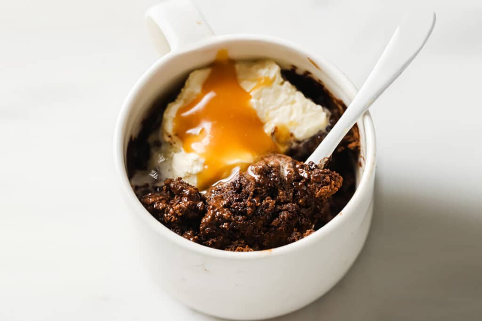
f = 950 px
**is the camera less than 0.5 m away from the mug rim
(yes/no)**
Yes

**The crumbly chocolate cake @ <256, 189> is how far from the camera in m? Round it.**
0.31

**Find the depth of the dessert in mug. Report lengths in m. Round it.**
0.33

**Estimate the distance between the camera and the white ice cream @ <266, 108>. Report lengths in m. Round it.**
0.34

